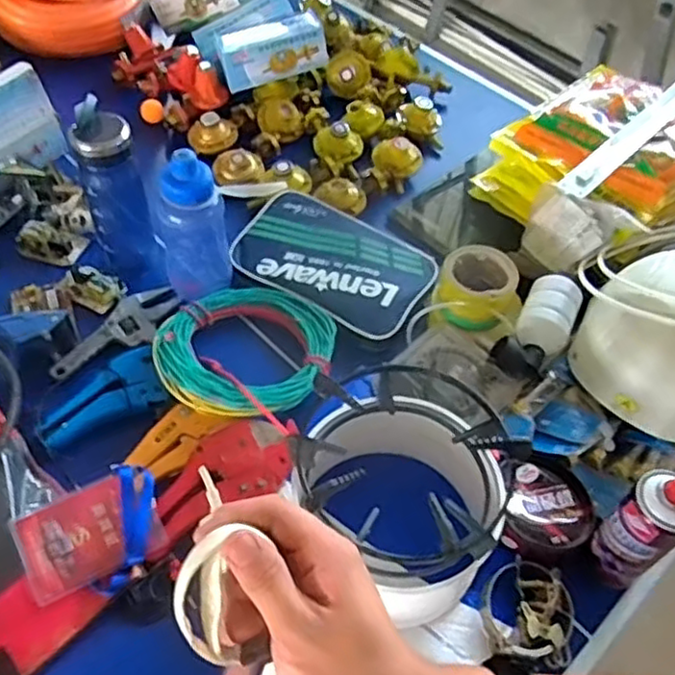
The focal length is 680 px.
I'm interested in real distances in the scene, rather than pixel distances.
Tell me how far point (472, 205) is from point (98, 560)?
769 mm

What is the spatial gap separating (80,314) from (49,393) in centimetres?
15.9

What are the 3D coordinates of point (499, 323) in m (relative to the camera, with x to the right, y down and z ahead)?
(0.215, -0.018, 0.904)

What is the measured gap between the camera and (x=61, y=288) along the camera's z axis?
95.8cm

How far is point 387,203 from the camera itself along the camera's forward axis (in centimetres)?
111.3

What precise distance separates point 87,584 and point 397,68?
3.339 feet

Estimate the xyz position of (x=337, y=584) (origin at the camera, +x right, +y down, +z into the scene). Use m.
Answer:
(0.000, 0.121, 0.335)

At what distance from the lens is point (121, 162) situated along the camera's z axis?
873 mm

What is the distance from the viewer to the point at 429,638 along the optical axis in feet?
2.315

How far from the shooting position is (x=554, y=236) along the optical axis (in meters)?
0.955

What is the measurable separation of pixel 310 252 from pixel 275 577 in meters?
0.697

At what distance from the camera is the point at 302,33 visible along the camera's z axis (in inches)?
45.86

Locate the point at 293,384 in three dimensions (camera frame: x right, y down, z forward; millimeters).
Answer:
(-54, 58, 843)

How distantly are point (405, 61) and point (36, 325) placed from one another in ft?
2.708

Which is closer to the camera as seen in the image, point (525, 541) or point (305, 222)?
point (525, 541)

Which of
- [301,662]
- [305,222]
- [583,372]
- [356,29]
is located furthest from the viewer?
[356,29]

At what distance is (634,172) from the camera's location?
0.930 meters

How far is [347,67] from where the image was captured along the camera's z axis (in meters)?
1.249

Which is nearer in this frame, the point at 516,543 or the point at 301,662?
the point at 301,662

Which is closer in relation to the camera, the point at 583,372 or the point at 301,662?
the point at 301,662

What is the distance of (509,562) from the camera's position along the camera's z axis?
2.418ft

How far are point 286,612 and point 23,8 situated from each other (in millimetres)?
1300

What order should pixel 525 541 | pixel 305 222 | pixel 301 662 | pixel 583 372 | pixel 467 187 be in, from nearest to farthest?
1. pixel 301 662
2. pixel 525 541
3. pixel 583 372
4. pixel 305 222
5. pixel 467 187
